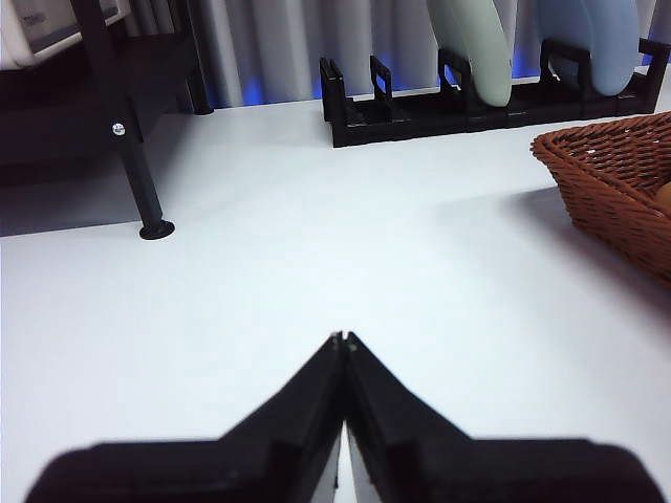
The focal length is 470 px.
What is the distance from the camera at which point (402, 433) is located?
0.079 metres

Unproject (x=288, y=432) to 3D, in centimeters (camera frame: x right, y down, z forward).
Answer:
(-0.9, 3.0, 7.9)

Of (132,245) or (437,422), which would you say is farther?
(132,245)

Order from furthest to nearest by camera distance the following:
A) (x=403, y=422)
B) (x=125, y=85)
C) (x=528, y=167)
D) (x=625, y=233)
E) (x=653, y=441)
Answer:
(x=528, y=167)
(x=125, y=85)
(x=625, y=233)
(x=653, y=441)
(x=403, y=422)

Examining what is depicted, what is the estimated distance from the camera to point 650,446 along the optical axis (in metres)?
0.219

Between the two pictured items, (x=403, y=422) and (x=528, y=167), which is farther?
(x=528, y=167)

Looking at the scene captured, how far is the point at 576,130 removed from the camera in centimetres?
37.5

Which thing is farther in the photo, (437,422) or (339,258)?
(339,258)

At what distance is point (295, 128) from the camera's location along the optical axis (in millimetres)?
631

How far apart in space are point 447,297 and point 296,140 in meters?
0.345

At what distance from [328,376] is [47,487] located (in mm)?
57

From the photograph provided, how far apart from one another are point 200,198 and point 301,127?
219mm

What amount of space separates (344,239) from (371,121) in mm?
243

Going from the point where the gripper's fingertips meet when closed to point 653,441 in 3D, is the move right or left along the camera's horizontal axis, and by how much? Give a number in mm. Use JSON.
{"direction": "right", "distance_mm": 144}

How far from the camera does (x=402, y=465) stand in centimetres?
6.4

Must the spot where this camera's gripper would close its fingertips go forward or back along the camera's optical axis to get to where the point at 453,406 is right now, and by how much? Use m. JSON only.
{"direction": "forward", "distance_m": 0.112}

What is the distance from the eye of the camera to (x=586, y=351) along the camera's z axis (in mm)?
269

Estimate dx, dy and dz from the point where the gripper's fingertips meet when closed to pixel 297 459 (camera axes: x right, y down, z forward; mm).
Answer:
(-7, 3, -64)

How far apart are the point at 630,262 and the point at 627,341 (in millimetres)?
83

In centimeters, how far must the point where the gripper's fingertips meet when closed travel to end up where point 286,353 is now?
15.5

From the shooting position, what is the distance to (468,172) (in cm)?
48.2

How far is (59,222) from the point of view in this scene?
43.7 cm

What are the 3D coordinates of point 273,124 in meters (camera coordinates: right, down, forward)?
(-0.096, -0.176, 0.654)

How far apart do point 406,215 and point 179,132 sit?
377 millimetres

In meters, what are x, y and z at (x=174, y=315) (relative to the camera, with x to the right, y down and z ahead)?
(-0.111, 0.042, 0.315)

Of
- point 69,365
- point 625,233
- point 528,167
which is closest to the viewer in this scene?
point 69,365

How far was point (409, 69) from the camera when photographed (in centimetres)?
77.2
